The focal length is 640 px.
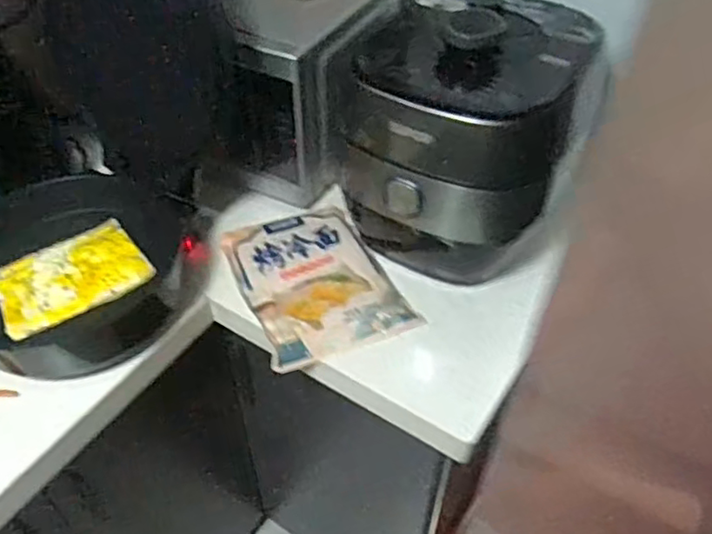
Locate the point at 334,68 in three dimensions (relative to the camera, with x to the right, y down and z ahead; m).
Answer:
(-0.032, -0.267, 0.866)

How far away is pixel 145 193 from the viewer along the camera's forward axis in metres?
0.916

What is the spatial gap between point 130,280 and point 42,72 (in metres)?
0.319

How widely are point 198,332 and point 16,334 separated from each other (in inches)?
8.94

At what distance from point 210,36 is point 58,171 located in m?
0.290

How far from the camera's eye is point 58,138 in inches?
34.72

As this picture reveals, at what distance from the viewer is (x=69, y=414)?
29.38 inches

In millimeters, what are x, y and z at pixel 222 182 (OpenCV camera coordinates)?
(-201, -125, 937)

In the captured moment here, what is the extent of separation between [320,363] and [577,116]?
40.5 centimetres

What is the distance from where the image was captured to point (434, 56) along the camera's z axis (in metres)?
0.739

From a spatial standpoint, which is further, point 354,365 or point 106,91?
point 106,91

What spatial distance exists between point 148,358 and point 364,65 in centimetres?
45.9

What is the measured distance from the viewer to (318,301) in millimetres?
833

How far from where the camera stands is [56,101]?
0.870 meters

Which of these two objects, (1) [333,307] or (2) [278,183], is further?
(2) [278,183]

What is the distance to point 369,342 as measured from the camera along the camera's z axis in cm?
80.6

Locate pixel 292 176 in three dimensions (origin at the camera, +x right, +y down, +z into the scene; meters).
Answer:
(-0.098, -0.136, 0.960)

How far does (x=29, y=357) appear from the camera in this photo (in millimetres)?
752

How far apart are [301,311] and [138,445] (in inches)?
30.84

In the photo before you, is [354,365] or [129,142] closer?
[354,365]

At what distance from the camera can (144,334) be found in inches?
32.28
